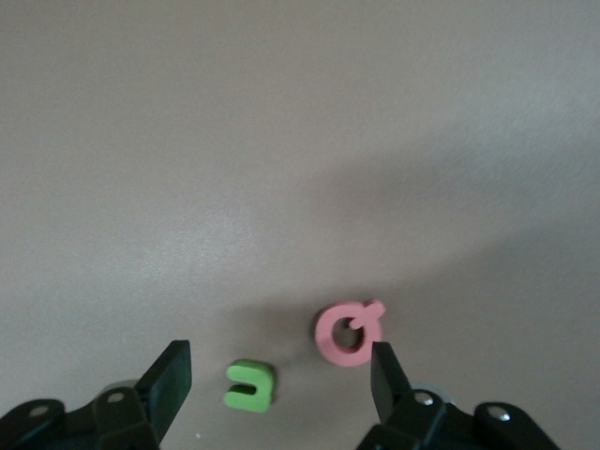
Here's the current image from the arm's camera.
The in-plane displacement between the gripper axis and the pink letter near (348, 333) amounts to 0.034 meters right and 0.005 meters up.
To be in line with the green letter near (251, 386), the fingertips should slide 0.018 meters left.
In the tool frame, the up-or-down offset from the tool line to the green letter near (251, 386) is 0.027 meters down.
